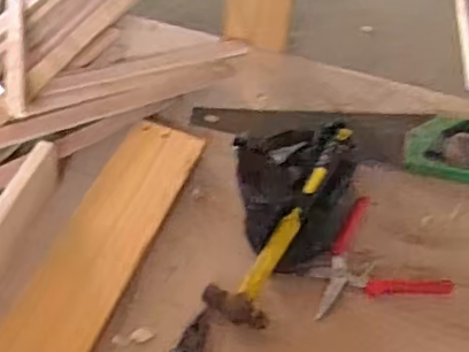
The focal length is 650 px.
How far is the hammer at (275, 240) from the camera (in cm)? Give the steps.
Edges: (333, 123), (242, 323)
Physical size across the view ≈ 26.6 cm
Apparent size = √((333 - 242)² + (323 - 123)²) = 220 px
Depth = focal length · physical size / apparent size = 650 · 26.6 / 220 = 78.6 cm
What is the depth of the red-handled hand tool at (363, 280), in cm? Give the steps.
Edges: (315, 314), (453, 286)
Physical size across the view ≈ 17.1 cm
Apparent size = √((453 - 315)² + (314 - 286)²) = 141 px
Depth = focal length · physical size / apparent size = 650 · 17.1 / 141 = 78.8 cm
